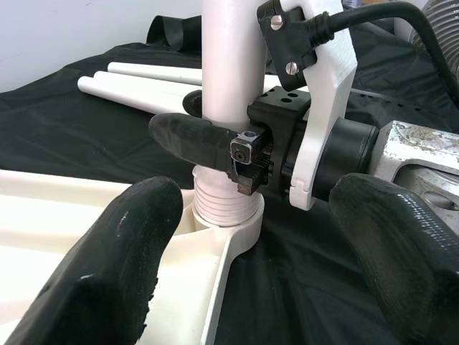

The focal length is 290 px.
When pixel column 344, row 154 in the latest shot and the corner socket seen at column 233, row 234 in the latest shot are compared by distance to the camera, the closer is pixel column 344, row 154 in the latest shot.
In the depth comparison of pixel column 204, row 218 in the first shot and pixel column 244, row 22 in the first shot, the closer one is pixel column 244, row 22 in the first shot.
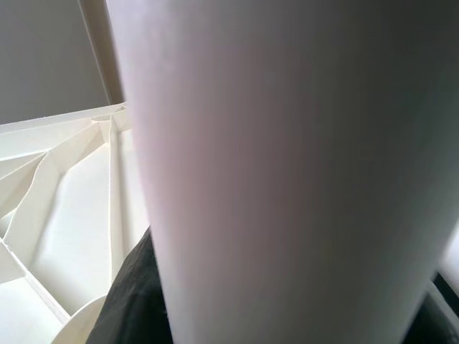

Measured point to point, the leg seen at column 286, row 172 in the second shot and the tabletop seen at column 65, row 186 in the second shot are 0.347 m apart.
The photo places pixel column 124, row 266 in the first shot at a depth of 0.060 m.
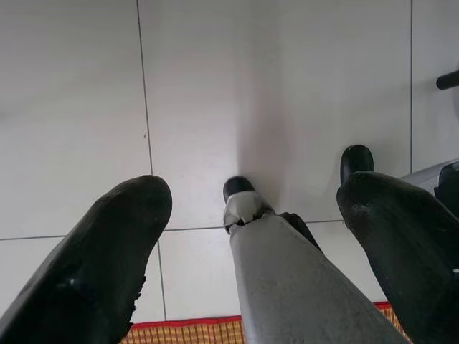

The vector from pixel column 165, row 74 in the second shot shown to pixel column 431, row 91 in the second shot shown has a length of 0.055 m.
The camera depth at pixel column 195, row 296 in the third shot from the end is 0.191 m.
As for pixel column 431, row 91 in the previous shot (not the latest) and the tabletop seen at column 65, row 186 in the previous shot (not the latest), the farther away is the tabletop seen at column 65, row 186 in the previous shot (not the latest).
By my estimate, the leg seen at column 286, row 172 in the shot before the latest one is 0.056 m from the camera.
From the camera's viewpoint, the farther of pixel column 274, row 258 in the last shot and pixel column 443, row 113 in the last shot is pixel column 443, row 113 in the last shot.
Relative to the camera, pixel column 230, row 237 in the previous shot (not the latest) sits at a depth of 0.062 m.
